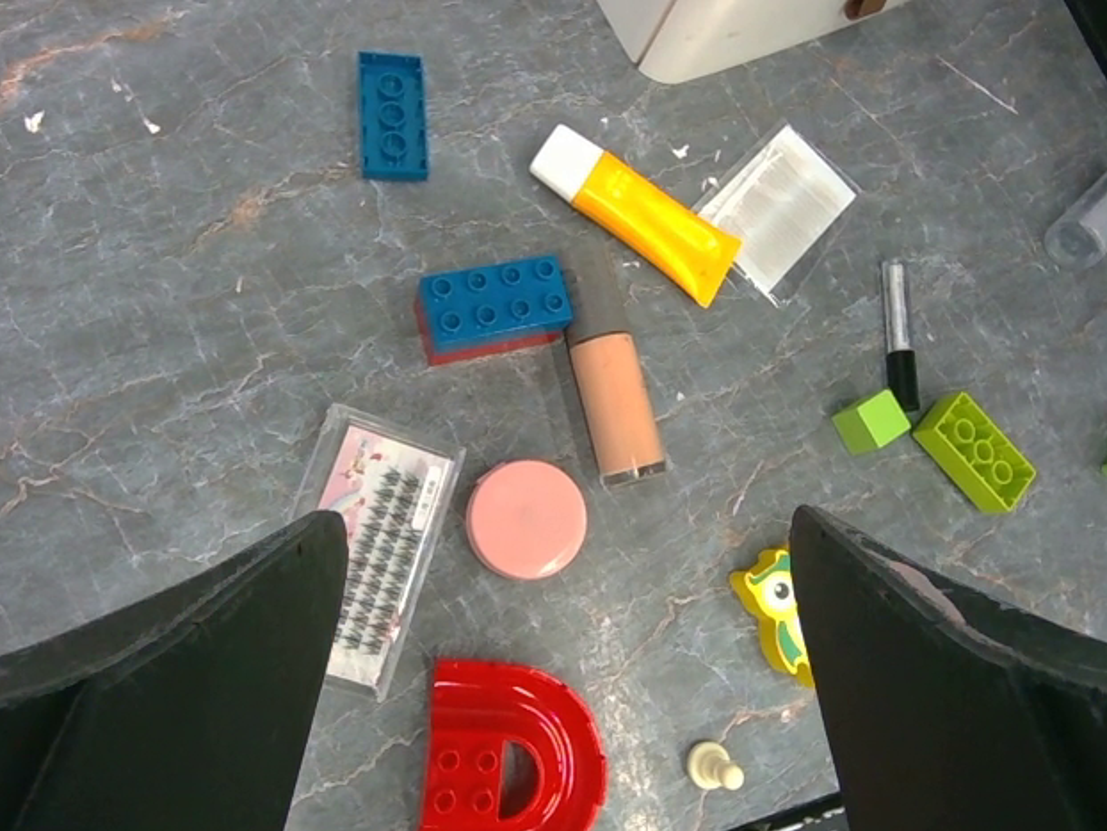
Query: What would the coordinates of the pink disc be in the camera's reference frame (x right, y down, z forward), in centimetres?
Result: (-2.1, 3.9, 35.2)
